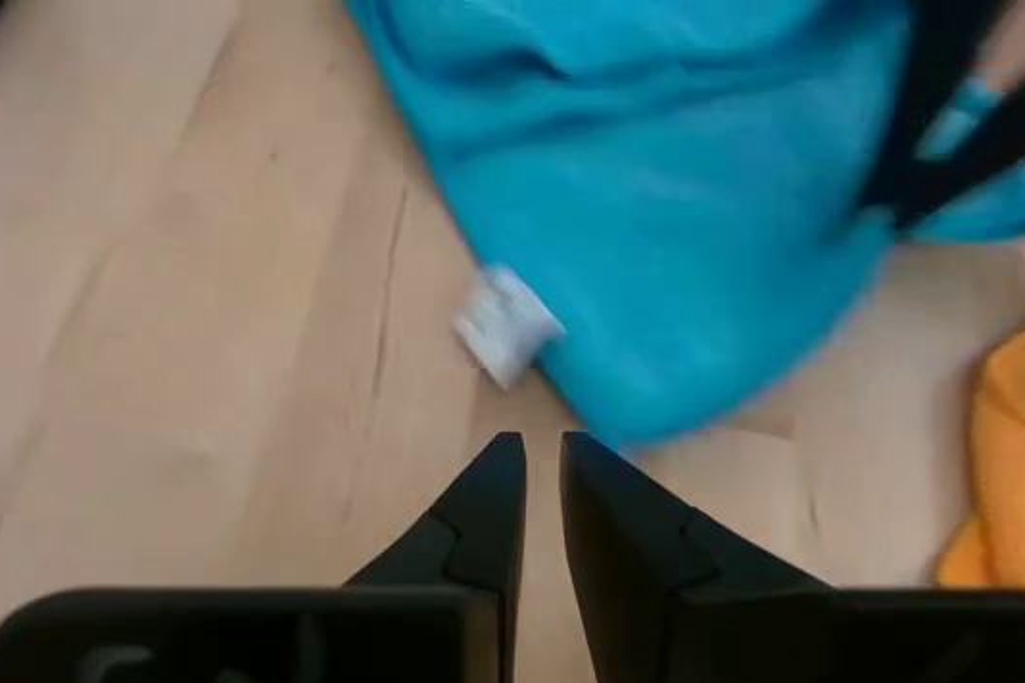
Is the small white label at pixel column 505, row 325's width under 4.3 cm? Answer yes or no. Yes
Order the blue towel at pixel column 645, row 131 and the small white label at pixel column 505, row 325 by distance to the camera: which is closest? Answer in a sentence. Depth-wise, of the blue towel at pixel column 645, row 131 and the small white label at pixel column 505, row 325, the nearer is the small white label.
